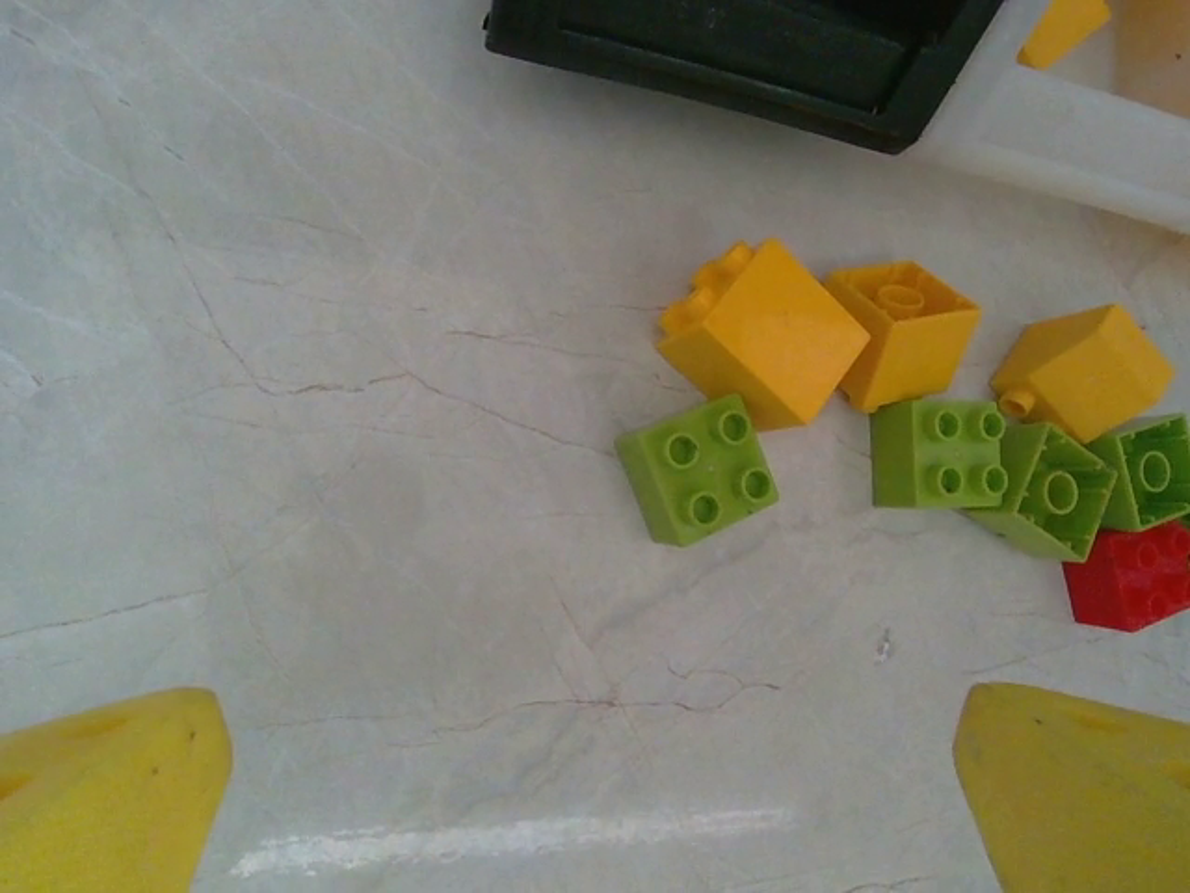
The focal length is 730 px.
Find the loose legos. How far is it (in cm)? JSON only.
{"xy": [765, 335], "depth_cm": 18.3}
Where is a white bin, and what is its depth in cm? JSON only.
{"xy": [1060, 140], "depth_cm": 20.6}
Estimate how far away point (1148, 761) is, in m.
0.07
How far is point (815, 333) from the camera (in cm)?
18.7
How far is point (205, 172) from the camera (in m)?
0.18
